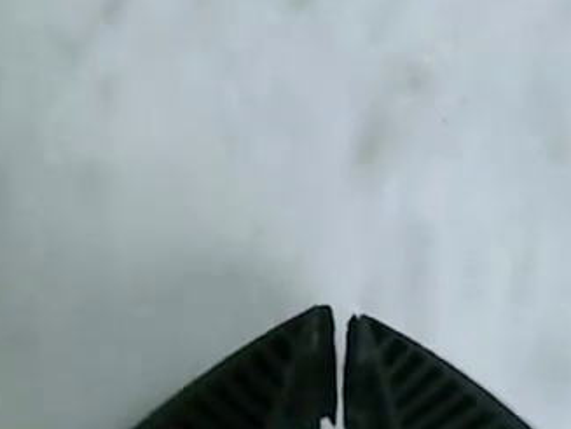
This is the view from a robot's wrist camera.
From where the picture was taken, the surface at [192, 180] is about 0.153 m away.
The surface at [287, 388] appears at a camera distance of 0.112 m.
The surface at [282, 217] lies at roughly 0.152 m from the camera.
The camera's distance to the surface at [109, 213] comes out to 0.151 m.
The surface at [491, 156] and the surface at [282, 217] are 0.043 m apart.
The distance from the camera to the surface at [491, 156] is 0.155 m.
